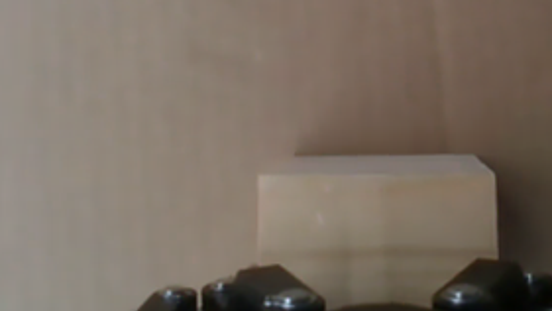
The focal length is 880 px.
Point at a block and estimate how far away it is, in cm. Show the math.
Location: (378, 223)
Endpoints: (258, 232), (496, 232)
Span in pixels = 496 - 258 = 238 px
Real span ≈ 5.1 cm
Distance = focal length × real span / span in pixels = 880 × 5.1 / 238 = 18.9 cm
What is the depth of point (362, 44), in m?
0.290
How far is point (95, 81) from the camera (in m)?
0.283
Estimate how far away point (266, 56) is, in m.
0.287
